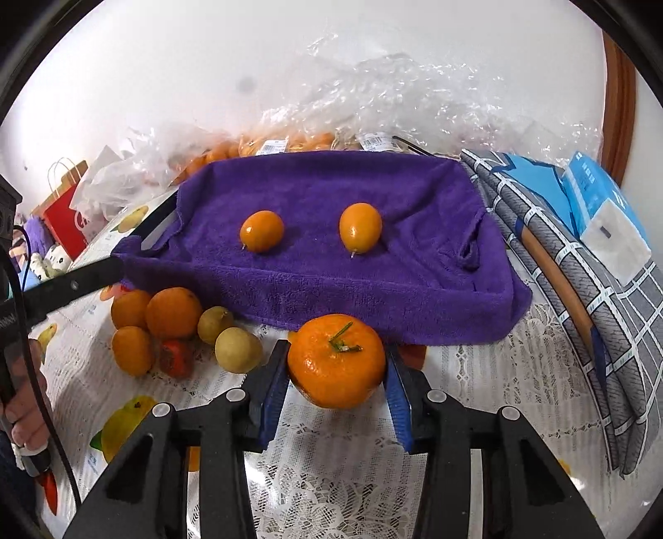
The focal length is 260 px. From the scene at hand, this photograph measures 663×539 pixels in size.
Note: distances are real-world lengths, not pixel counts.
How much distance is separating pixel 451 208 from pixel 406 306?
12.6cm

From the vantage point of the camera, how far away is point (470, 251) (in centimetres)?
15.7

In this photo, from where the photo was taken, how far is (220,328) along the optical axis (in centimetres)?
13.9

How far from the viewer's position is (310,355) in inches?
3.79

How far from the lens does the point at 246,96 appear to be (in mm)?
371

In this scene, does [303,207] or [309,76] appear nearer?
[303,207]

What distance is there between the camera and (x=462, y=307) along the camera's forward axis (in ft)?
0.387

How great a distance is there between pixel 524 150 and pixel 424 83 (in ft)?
0.623

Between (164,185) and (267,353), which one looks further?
(164,185)

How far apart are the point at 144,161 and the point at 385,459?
1.518 ft

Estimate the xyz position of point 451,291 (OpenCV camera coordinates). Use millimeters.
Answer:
(57, 5, 119)

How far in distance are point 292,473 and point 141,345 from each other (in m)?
0.118

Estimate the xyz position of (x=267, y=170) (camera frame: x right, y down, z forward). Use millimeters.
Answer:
(-88, -143, 295)

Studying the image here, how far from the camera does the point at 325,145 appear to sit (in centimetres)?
33.1

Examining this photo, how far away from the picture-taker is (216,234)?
23.1 cm

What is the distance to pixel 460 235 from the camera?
0.170 meters

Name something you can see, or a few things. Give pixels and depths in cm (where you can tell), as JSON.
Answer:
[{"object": "purple towel", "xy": [332, 195], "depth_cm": 25.6}, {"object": "lace tablecloth", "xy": [477, 386]}]

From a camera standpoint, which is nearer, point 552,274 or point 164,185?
point 552,274
